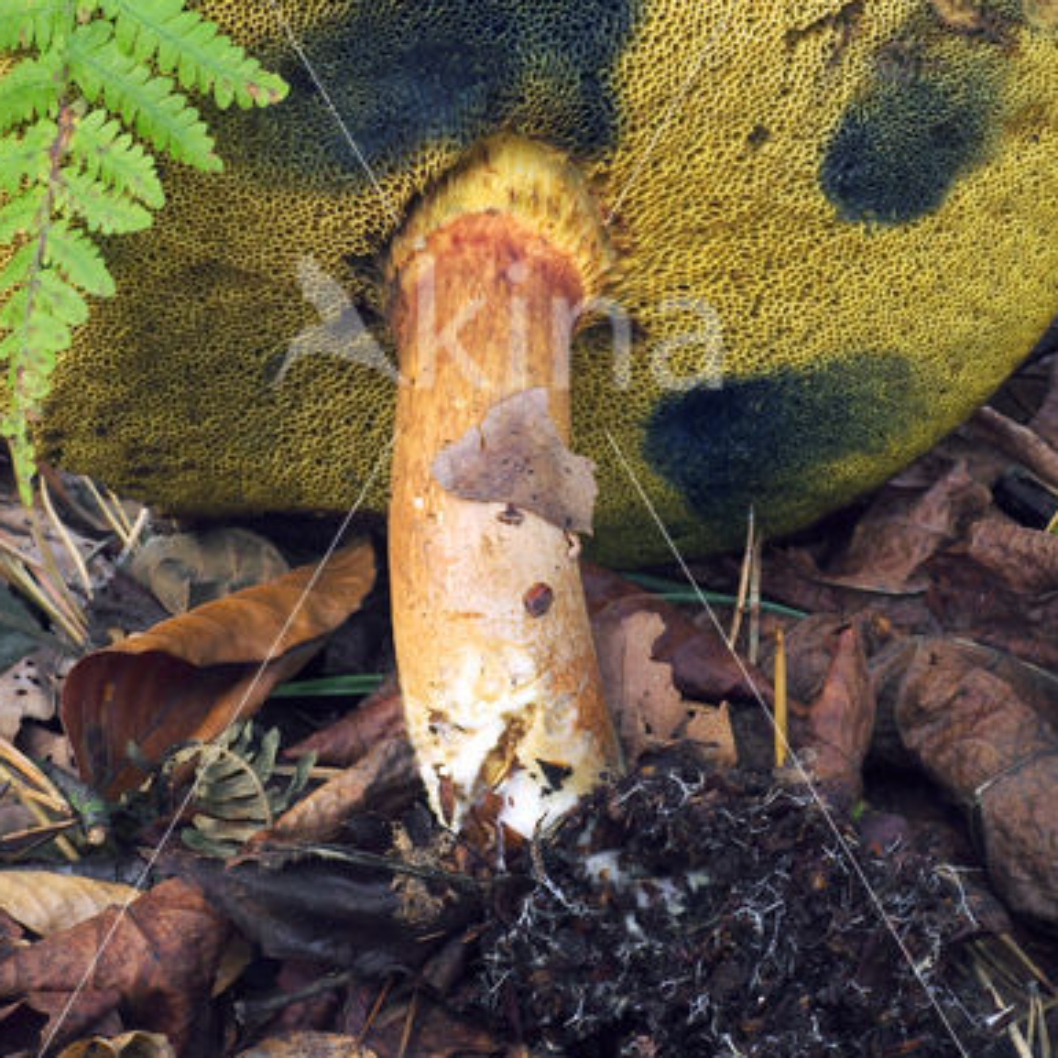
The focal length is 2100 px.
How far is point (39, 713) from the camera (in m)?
0.284
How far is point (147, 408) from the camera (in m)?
0.297
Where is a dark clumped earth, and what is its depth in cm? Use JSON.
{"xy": [754, 976], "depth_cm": 22.8}
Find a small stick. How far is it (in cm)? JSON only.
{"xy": [779, 699], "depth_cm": 28.2}
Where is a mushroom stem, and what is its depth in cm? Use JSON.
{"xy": [493, 548], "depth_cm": 25.4}
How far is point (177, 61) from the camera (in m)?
0.239
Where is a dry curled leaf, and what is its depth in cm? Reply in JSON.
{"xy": [204, 669], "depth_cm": 27.8}
